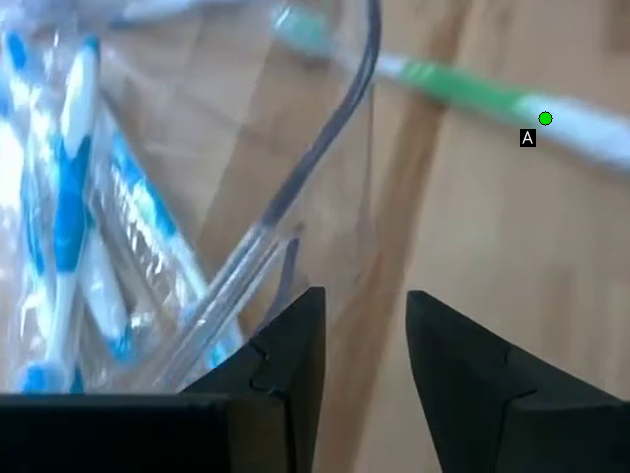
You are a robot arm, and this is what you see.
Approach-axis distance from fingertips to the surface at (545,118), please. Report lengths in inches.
2.8

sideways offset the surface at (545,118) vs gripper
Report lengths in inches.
2.9 right

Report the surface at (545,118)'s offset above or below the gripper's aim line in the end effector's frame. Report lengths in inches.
1.7 up

